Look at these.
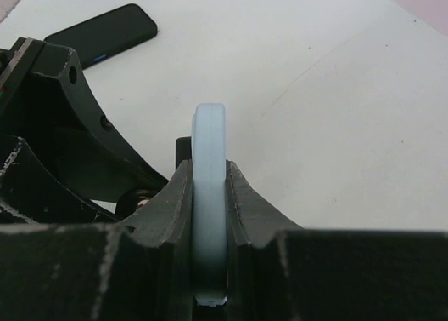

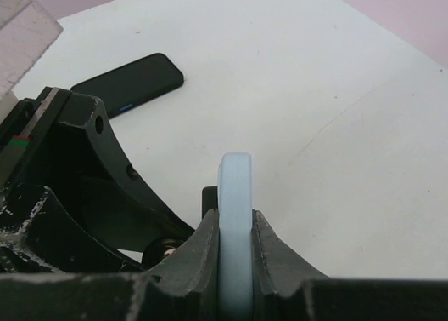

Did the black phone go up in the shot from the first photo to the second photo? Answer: No
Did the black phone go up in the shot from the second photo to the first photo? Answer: Yes
